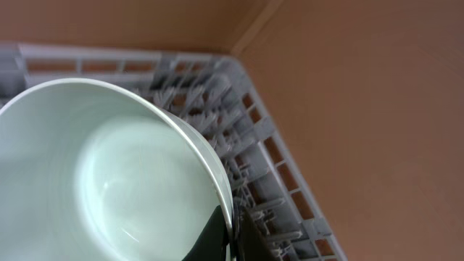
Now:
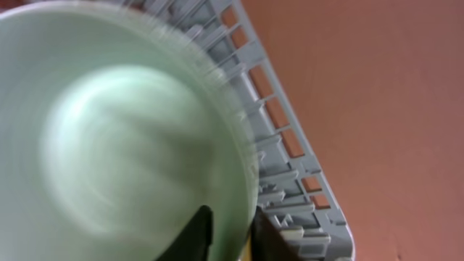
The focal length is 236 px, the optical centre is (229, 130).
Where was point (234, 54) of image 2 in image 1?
[252, 128]
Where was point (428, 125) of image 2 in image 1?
[452, 195]
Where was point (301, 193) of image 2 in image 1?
[316, 256]
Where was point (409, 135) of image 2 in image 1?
[433, 205]
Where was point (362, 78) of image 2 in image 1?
[374, 146]
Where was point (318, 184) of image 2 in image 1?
[331, 248]
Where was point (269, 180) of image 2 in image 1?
[283, 239]
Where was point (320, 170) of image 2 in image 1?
[331, 233]
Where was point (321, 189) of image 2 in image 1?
[334, 254]
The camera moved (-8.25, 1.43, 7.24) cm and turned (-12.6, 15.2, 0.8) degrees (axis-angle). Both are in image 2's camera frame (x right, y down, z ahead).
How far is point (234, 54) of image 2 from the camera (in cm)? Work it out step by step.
Same point in image 1: (252, 128)
Lens distortion: small
Without the rotation = (252, 128) rotated by (12.6, -15.2, -0.8) degrees = (188, 75)
Shift in x = 188 − 234 = -46 px
Pixels from centre = 188 − 229 = -41 px
Depth = (focal length × move right − pixels from centre × move ahead) / shift = (236 × (-8.25) − (-41) × 7.24) / (-46) = (-1947 − (-296.84)) / (-46) = -1650.16 / (-46) = 35.9 cm
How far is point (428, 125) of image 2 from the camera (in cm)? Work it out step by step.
Same point in image 1: (452, 195)
Lens distortion: small
Without the rotation = (452, 195) rotated by (12.6, -15.2, -0.8) degrees = (351, 133)
Shift in x = 351 − 428 = -77 px
Pixels from centre = 351 − 229 = 122 px
Depth = (focal length × move right − pixels from centre × move ahead) / shift = (236 × (-8.25) − 122 × 7.24) / (-77) = (-1947 − 883.28) / (-77) = -2830.28 / (-77) = 36.8 cm
